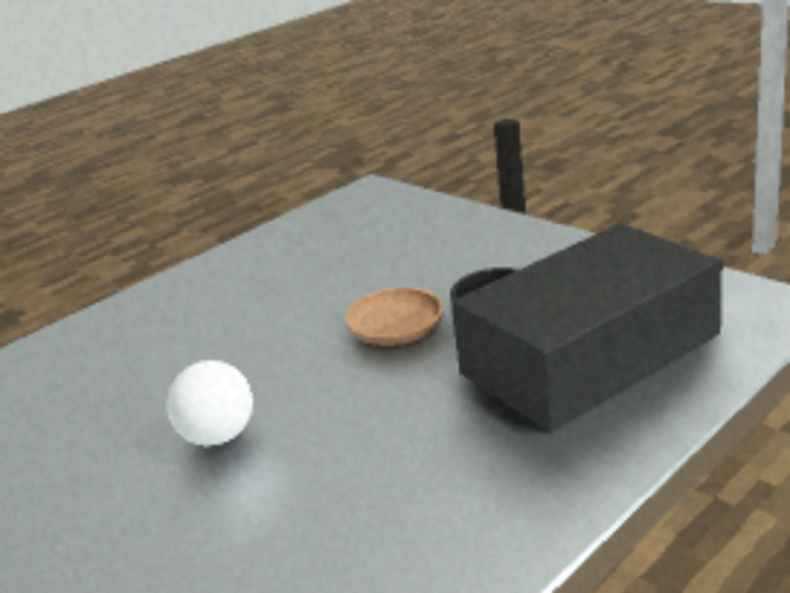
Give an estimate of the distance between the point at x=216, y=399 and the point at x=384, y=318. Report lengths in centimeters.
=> About 19.0 cm
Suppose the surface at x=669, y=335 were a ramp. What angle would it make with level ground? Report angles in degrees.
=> About 90°
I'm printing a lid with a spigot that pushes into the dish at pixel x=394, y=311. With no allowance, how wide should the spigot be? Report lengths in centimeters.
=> About 7.2 cm
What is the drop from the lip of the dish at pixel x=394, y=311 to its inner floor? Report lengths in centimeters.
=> About 1.0 cm
